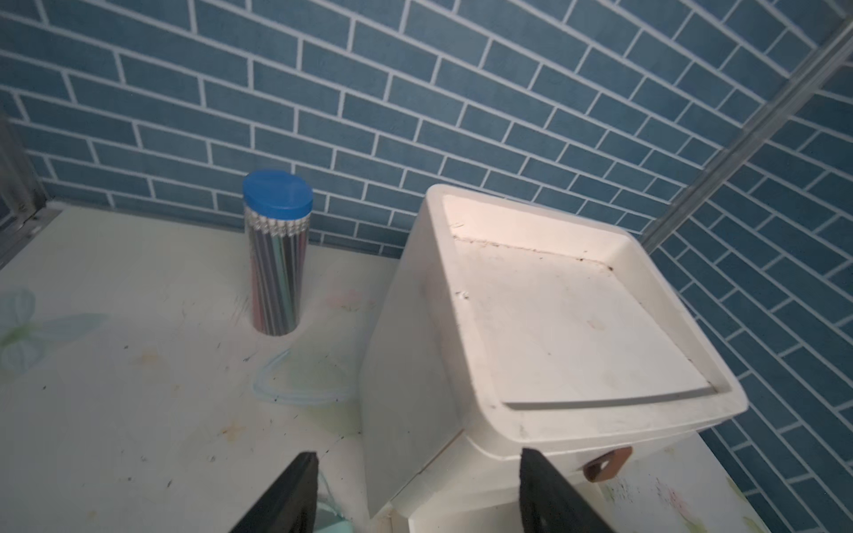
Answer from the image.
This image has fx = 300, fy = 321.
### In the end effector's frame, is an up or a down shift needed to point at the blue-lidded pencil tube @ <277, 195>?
up

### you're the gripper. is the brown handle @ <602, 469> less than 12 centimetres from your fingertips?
No.

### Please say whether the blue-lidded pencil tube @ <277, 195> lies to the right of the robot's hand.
No.

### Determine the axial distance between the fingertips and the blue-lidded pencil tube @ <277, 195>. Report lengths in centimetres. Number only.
24.9

